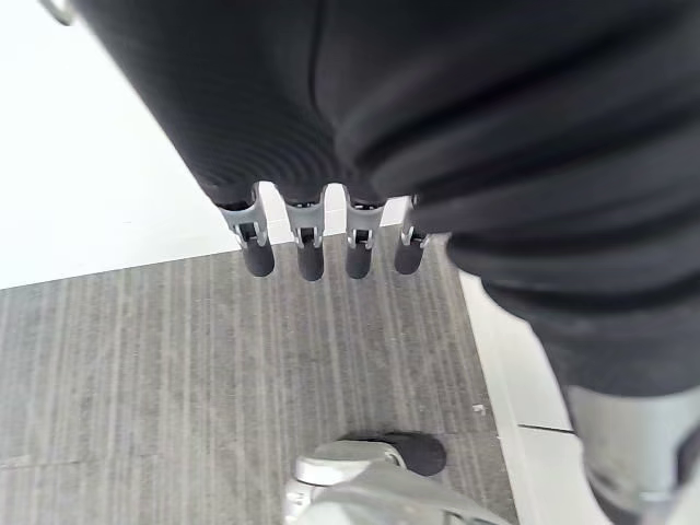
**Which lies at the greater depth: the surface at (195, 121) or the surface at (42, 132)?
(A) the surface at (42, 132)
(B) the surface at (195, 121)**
A

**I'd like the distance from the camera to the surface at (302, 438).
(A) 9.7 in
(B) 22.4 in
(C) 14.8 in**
B

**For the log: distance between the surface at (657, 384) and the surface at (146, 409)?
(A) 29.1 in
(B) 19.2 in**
A

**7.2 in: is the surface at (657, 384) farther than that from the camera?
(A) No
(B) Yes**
A

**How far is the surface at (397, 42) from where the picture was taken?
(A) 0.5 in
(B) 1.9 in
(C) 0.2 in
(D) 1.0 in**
B

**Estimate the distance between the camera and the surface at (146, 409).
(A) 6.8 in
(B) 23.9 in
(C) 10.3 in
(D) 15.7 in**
B

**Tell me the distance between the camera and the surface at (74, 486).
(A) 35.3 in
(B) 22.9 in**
B

